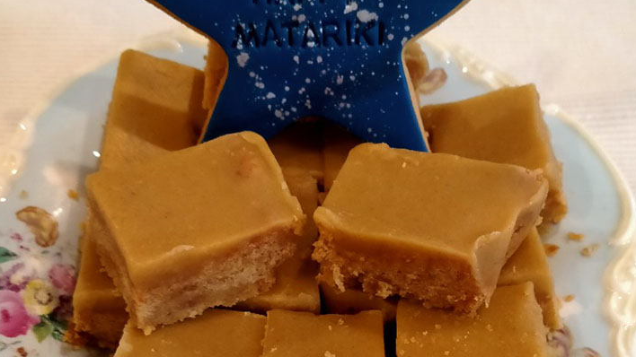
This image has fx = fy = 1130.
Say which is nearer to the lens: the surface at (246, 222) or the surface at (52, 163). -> The surface at (246, 222)
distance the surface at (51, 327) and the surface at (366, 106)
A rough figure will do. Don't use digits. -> Nine centimetres
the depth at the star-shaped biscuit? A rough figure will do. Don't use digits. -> Twenty-six centimetres
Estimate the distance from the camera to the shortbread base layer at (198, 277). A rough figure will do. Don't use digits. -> Twenty-five centimetres
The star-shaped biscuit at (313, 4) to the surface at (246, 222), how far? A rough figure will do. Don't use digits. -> Five centimetres
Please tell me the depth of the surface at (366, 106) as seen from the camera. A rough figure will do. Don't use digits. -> Twenty-seven centimetres
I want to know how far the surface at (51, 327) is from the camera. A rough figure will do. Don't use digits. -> Twenty-six centimetres
